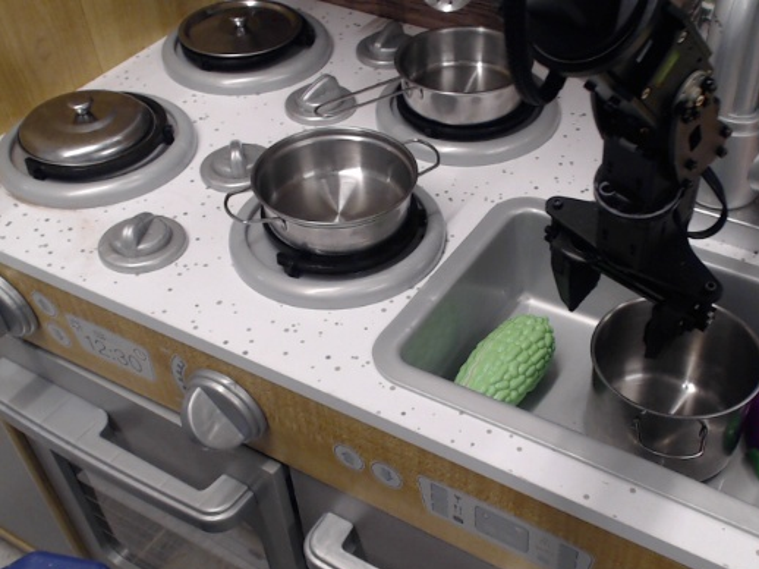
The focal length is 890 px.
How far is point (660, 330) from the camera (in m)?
0.46
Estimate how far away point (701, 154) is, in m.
0.39
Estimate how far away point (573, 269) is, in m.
0.48
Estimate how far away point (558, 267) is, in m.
0.48
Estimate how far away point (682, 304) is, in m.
0.44
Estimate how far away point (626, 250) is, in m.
0.43
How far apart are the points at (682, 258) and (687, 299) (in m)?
0.02
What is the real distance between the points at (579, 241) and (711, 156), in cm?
9.6
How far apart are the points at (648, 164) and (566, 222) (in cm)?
8.5
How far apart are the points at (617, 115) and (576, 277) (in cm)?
11.2
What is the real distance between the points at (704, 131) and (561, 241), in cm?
11.5
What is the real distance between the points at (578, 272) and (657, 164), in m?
0.12
